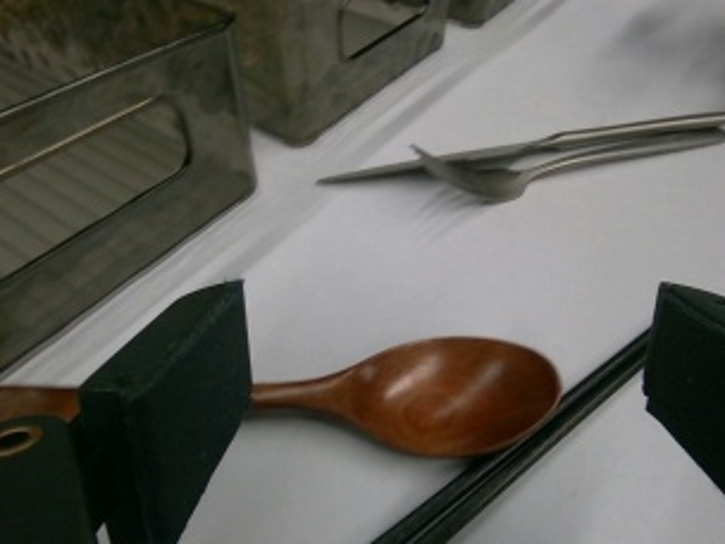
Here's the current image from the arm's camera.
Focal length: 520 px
What distance is point x=89, y=444 from the camera at? Tell me briefly. The distance from the camera to point x=89, y=444 is 6.6 cm.
Depth reading at point x=492, y=495? Tell me briefly. Along the camera's viewing axis, point x=492, y=495 is 15.0 cm out.
what depth is point x=490, y=165 at
Tell me briefly. Point x=490, y=165 sits 25.3 cm from the camera.
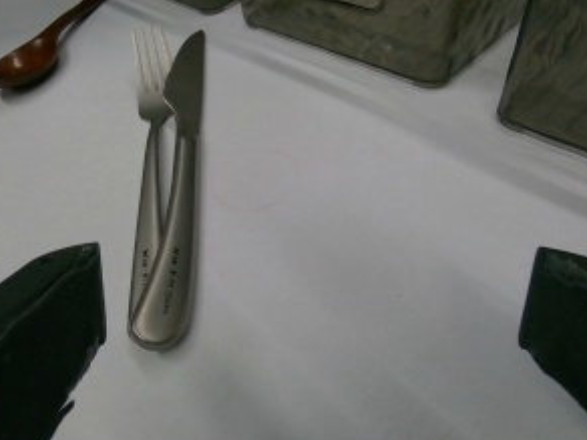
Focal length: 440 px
What distance is point x=91, y=107 from the camera at? Tell me briefly. The distance from the camera to point x=91, y=107 is 24.8 cm.
Depth reading at point x=159, y=37? Tell me briefly. Along the camera's viewing axis, point x=159, y=37 is 29.4 cm out.
what depth is point x=310, y=191 at
Tell me briefly. Point x=310, y=191 sits 18.4 cm from the camera.
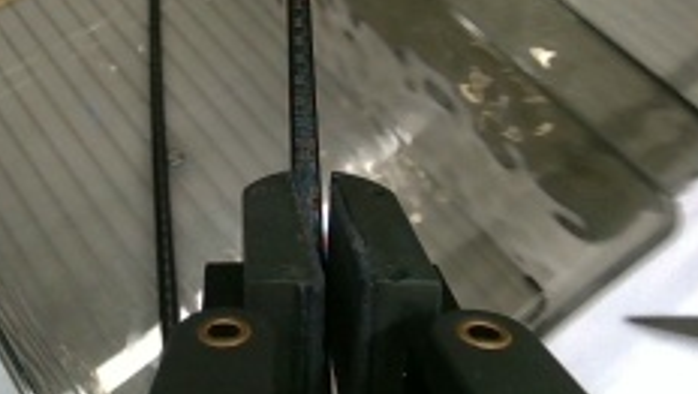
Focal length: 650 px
What distance is point x=603, y=7 from the camera at? Tell me briefly. The distance from the camera to point x=603, y=7 is 30.6 cm.
Depth reading at point x=621, y=224? Tell me briefly. Along the camera's viewing axis, point x=621, y=224 is 24.2 cm out.
what depth is point x=97, y=368 at
Tell me briefly. Point x=97, y=368 sits 21.1 cm from the camera.
